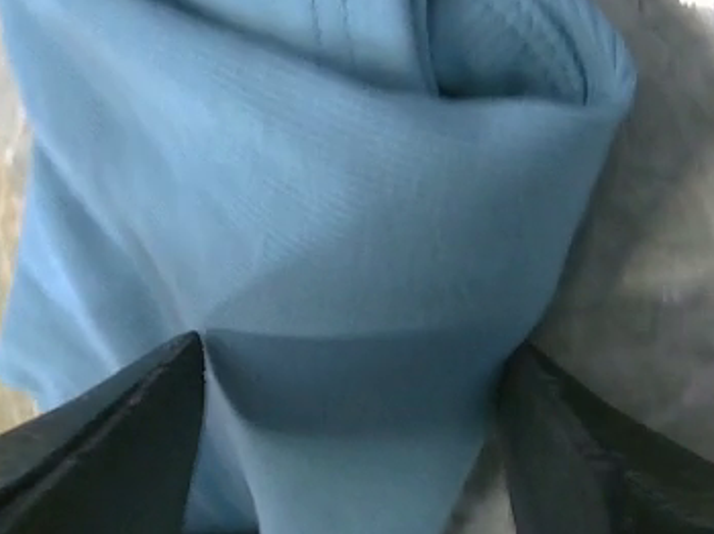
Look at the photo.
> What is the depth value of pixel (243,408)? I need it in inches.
5.9 inches
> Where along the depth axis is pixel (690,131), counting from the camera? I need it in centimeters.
11.1 centimeters
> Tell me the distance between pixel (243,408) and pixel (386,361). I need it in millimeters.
33 millimeters
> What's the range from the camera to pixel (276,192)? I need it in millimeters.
121 millimeters
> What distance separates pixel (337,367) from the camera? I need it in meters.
0.134 meters
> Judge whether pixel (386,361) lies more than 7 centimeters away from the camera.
yes
